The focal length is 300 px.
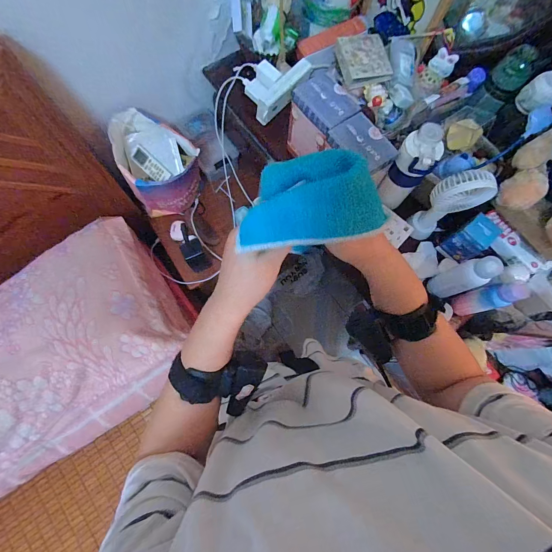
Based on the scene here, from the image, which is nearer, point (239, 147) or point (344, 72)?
point (344, 72)

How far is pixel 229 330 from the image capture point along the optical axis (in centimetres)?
30.2

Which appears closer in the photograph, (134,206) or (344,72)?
(344,72)

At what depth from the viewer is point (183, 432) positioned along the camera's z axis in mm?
309

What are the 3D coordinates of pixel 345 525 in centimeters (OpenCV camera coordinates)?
(3.9, 14.1, 16.8)

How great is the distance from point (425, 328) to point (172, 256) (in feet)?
2.53

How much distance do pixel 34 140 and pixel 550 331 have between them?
1.05 m

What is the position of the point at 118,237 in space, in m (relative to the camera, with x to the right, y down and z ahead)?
(-0.378, -0.092, 0.715)

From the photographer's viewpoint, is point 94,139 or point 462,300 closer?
point 462,300

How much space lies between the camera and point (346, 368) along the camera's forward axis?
19.28 inches

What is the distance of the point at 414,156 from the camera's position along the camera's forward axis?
519mm

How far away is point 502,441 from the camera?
8.01 inches

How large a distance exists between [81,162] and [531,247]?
0.96m

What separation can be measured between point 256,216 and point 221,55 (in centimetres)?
75.2

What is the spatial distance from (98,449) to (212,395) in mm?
688

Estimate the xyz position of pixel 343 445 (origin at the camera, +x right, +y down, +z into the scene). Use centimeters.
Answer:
(5.3, 13.2, 23.2)

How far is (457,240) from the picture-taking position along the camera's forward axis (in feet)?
2.01

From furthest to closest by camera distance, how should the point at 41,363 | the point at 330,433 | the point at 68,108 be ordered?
the point at 68,108, the point at 41,363, the point at 330,433

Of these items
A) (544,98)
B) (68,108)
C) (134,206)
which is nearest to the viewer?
(544,98)

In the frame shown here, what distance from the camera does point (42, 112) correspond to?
22.71 inches

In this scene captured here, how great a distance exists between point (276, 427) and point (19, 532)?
35.20 inches

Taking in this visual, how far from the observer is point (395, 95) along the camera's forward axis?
28.10 inches

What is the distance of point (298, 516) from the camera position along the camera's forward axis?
0.583 feet
